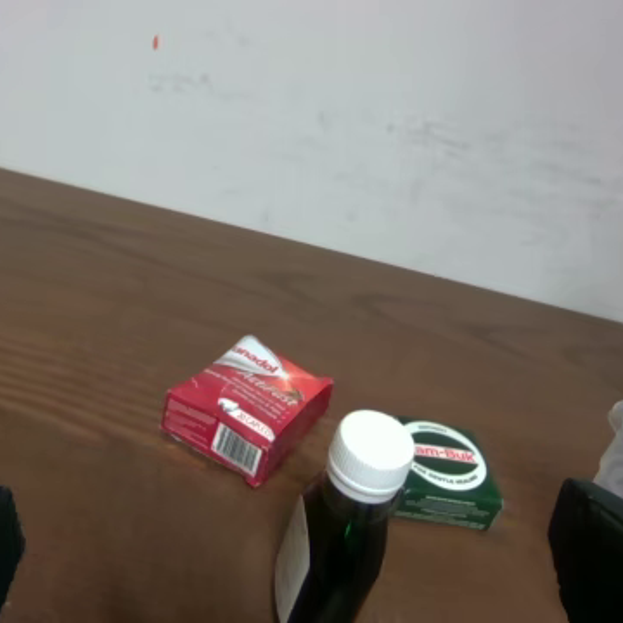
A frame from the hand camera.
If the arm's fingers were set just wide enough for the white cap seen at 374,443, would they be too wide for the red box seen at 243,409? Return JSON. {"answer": "no"}
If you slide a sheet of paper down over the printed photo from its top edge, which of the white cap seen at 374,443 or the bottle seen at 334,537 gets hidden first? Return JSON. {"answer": "the white cap"}
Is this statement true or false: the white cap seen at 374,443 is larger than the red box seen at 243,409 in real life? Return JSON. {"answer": "false"}
